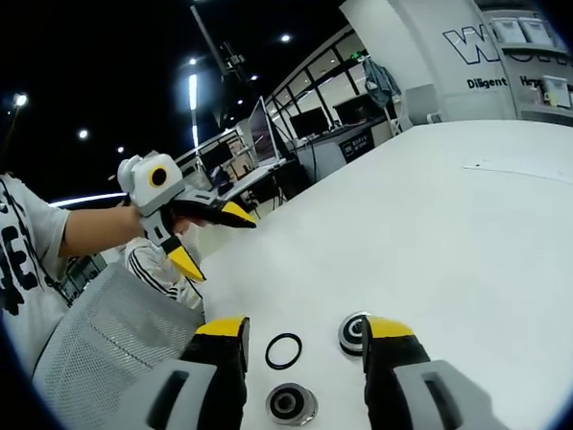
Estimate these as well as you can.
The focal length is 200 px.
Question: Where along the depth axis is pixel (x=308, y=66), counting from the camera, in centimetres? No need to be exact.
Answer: 339 centimetres

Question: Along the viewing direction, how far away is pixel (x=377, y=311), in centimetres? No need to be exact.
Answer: 17 centimetres

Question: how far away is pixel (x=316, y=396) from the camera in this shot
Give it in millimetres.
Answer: 119 millimetres

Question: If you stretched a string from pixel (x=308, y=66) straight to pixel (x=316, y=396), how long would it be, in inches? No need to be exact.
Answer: 182 inches

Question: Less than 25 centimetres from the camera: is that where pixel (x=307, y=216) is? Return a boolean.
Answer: False

